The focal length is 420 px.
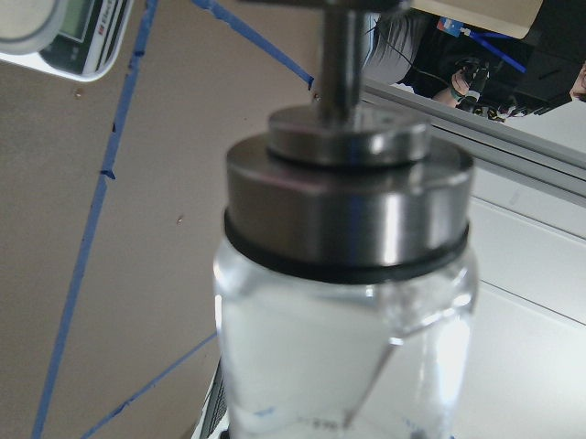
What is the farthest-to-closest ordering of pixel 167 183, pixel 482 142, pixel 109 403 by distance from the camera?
pixel 482 142 > pixel 109 403 > pixel 167 183

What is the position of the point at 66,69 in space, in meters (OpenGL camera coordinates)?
(-0.104, 0.068, -0.192)

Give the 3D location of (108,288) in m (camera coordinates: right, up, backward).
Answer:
(-0.147, -0.056, -0.336)

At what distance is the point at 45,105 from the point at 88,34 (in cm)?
4.7

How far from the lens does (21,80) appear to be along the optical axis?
197 millimetres

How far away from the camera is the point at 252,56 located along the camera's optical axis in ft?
1.31

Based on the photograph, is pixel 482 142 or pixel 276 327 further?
pixel 482 142

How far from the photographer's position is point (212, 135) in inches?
15.38

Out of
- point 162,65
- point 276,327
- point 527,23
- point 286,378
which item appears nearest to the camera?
point 286,378

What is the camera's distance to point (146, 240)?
0.36 m

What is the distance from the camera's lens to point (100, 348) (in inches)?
14.22

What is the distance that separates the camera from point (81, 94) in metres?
0.23

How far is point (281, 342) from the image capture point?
0.25 metres

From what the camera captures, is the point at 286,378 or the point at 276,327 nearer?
the point at 286,378

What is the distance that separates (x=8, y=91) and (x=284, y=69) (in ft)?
1.09

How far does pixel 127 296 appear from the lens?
1.205ft

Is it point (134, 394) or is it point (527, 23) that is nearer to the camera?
point (134, 394)

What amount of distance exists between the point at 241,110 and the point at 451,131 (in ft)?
0.96

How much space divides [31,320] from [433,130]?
0.49m

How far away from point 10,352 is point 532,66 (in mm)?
1221

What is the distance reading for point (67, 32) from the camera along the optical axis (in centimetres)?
18.5

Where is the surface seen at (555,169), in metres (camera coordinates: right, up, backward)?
(0.329, 0.061, -0.532)

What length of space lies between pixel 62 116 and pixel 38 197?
0.05 metres
